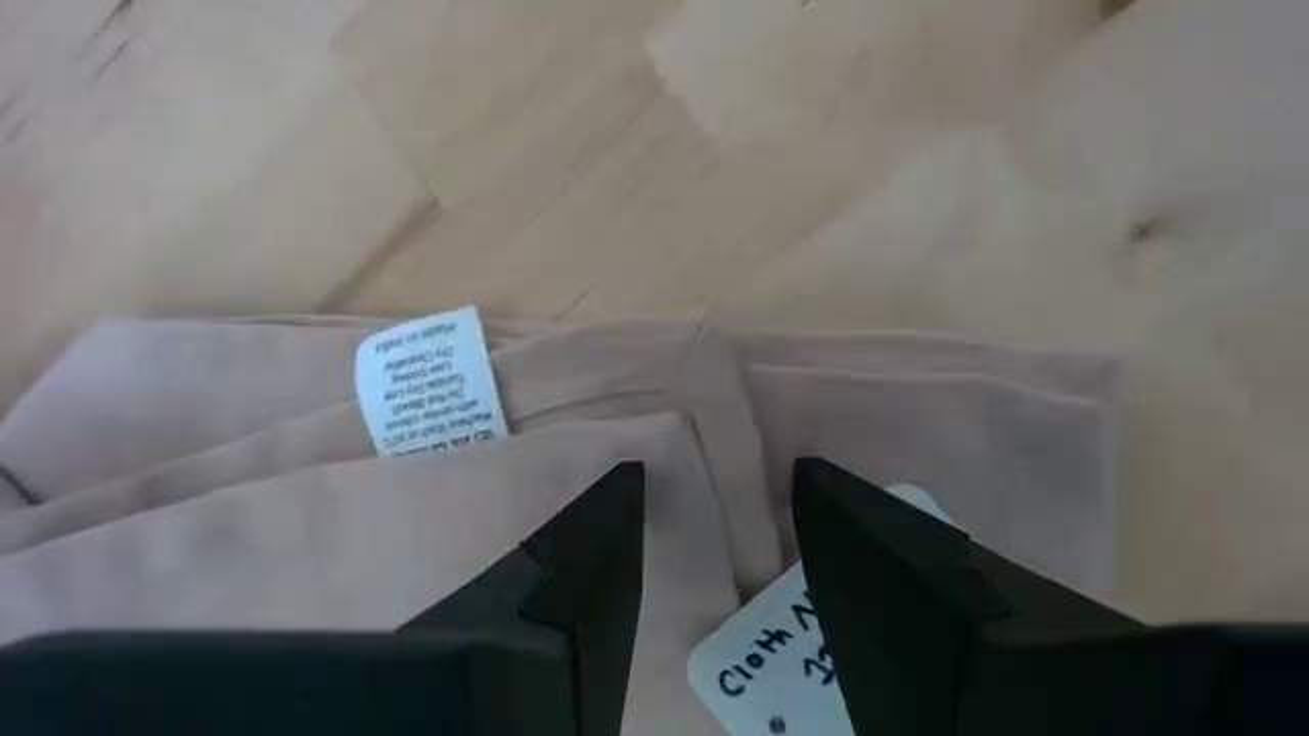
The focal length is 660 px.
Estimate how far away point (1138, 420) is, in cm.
10.0
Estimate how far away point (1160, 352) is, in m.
0.098
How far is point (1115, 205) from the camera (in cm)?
9.9
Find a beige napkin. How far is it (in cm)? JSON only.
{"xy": [330, 548], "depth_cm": 12.5}
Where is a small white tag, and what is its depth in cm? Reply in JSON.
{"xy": [424, 379], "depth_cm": 12.0}
